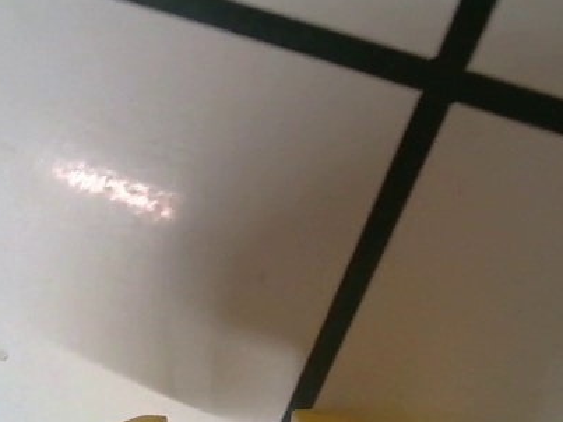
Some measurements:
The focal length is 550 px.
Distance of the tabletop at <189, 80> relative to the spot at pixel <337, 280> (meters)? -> Around 0.036 m, point to point.
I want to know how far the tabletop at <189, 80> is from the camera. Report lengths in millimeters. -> About 76 mm.
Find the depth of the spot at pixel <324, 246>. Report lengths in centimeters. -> Looks like 8.2 cm.
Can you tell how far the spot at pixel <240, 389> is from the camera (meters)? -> It's roughly 0.096 m from the lens.
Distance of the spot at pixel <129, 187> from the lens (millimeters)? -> Maybe 84 mm.
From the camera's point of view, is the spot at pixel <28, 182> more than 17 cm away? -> No.
